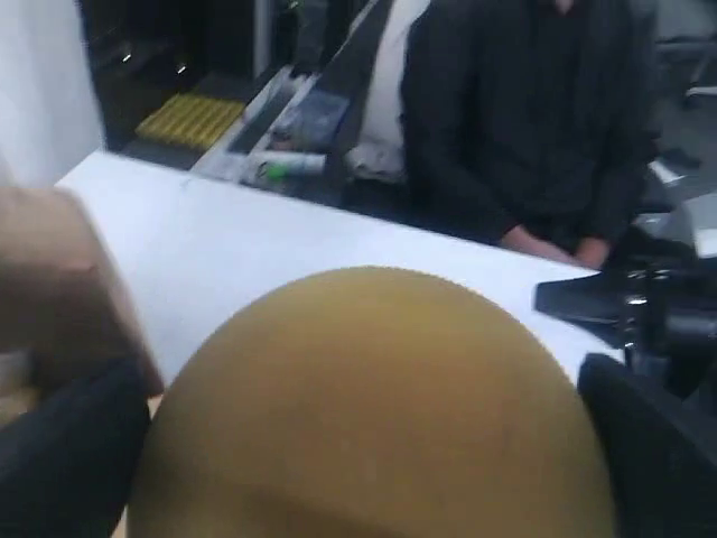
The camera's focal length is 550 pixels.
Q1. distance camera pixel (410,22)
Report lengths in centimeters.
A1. 113.9 cm

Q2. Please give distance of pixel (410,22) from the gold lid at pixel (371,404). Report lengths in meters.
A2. 1.161 m

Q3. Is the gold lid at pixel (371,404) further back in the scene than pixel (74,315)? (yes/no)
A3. no

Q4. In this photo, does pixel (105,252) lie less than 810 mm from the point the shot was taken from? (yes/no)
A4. yes

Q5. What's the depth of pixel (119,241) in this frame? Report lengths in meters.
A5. 0.692 m

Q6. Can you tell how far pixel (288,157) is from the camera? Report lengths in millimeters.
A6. 2013 mm

